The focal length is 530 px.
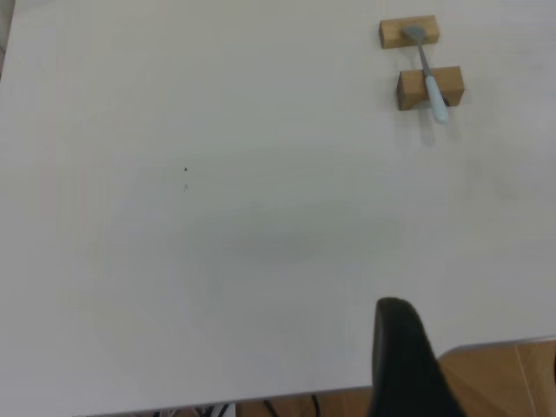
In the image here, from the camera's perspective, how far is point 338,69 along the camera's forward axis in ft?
1.95

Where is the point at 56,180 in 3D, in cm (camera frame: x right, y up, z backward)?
(-23.9, 3.6, -56.2)

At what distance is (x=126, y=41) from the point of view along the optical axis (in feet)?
2.10

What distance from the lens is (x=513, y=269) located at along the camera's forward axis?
1.585 ft

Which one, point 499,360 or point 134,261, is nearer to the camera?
point 134,261

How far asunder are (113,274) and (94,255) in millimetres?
30

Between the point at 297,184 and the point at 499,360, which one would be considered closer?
the point at 297,184

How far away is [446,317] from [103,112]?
418 millimetres

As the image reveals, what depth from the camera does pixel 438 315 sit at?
1.545 ft

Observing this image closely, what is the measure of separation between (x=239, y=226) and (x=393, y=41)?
0.27m

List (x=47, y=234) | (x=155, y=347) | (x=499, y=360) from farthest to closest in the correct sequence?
(x=499, y=360) > (x=47, y=234) > (x=155, y=347)

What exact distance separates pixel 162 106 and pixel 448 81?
305 millimetres

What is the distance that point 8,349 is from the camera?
489 millimetres

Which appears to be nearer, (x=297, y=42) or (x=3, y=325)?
(x=3, y=325)

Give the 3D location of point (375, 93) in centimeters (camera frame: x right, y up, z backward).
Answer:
(9.9, 13.2, -57.8)

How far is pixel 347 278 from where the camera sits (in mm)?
492

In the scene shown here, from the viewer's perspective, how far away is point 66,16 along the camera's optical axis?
66.4cm

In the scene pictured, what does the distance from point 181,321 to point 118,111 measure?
0.833 feet

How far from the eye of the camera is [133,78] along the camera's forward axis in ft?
2.01

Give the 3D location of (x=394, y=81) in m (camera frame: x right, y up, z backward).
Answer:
(0.121, 0.146, -0.583)

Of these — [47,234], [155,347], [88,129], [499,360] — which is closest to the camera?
[155,347]

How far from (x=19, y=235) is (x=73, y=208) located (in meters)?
0.06

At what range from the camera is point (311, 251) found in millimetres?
506
